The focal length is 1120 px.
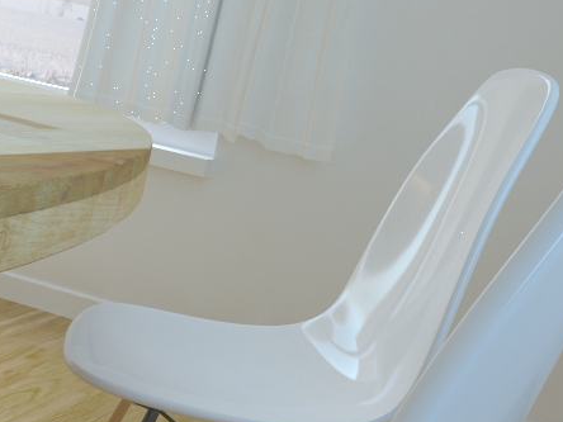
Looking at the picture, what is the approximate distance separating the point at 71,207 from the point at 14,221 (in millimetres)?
114

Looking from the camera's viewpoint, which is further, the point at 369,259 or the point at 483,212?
the point at 369,259

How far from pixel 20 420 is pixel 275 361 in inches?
40.7

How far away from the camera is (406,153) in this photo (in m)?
2.91

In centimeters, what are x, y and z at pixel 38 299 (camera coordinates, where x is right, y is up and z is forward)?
(-71, -26, 325)

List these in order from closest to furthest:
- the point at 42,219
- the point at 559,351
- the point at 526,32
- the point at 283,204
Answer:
the point at 559,351
the point at 42,219
the point at 526,32
the point at 283,204

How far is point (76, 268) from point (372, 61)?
1.04 metres

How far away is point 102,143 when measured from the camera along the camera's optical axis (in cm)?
120

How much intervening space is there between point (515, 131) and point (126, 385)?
542mm

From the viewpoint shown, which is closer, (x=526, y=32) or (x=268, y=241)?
(x=526, y=32)

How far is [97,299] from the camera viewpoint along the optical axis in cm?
319

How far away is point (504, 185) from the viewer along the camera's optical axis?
4.05 ft

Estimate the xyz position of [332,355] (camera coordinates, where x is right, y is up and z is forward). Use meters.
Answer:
(0.07, -0.19, 1.52)

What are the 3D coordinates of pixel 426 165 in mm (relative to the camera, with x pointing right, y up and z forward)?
(197, 62, 1536)

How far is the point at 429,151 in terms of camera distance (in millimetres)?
1543

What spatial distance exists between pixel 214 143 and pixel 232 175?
128 mm

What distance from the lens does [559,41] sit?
278 cm

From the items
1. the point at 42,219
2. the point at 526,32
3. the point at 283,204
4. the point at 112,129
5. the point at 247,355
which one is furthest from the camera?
the point at 283,204

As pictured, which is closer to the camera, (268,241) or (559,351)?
(559,351)

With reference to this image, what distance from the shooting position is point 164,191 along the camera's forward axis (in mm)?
3115

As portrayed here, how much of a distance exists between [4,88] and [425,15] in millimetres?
1459

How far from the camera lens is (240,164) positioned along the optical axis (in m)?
3.04

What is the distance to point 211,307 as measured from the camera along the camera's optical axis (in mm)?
3098
